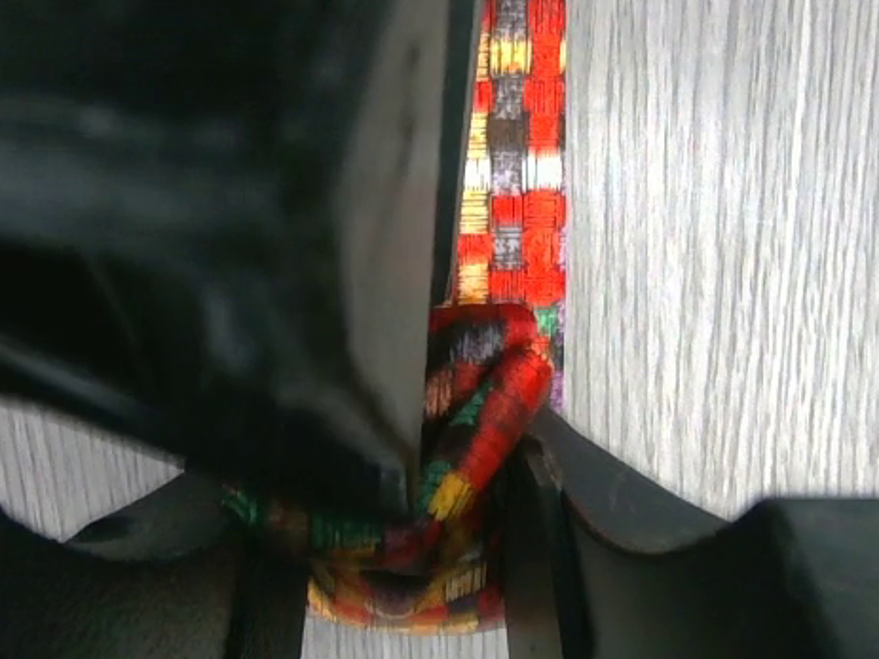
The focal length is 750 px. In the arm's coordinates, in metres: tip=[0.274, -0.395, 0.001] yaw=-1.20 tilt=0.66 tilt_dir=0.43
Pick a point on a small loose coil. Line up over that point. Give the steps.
Small loose coil: at (456, 471)
Where the gripper would land: (412, 367)
Error right in the picture ≈ 0.009 m
Error up in the picture ≈ 0.000 m
Picture right, in the arm's axes = (cos(yaw), sin(yaw)) = (cos(-1.20), sin(-1.20)) = (0.362, -0.932)
Picture up, in the arm's axes = (-sin(yaw), cos(yaw)) = (0.932, 0.362)
Move = error right * picture right + error up * picture up = 0.009 * (0.362, -0.932) + 0.000 * (0.932, 0.362) = (0.003, -0.008) m
Goal = tip + move = (0.274, -0.395) + (0.003, -0.008) = (0.277, -0.403) m
Distance to move = sqrt(0.003^2 + (-0.008)^2) = 0.009 m
Already lined up (within 0.02 m)? 0.009 < 0.02, so yes
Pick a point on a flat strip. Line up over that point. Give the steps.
Flat strip: at (521, 101)
Where the gripper would land: (412, 367)
Error right in the picture ≈ 0.019 m
Error up in the picture ≈ 0.052 m
Picture right, in the arm's axes = (cos(yaw), sin(yaw)) = (cos(-1.20), sin(-1.20)) = (0.362, -0.932)
Picture up, in the arm's axes = (-sin(yaw), cos(yaw)) = (0.932, 0.362)
Move = error right * picture right + error up * picture up = 0.019 * (0.362, -0.932) + 0.052 * (0.932, 0.362) = (0.055, 0.001) m
Goal = tip + move = (0.274, -0.395) + (0.055, 0.001) = (0.329, -0.394) m
Distance to move = sqrt(0.055^2 + 0.001^2) = 0.055 m
Already lined up (within 0.02 m)? 0.055 >= 0.02, so no
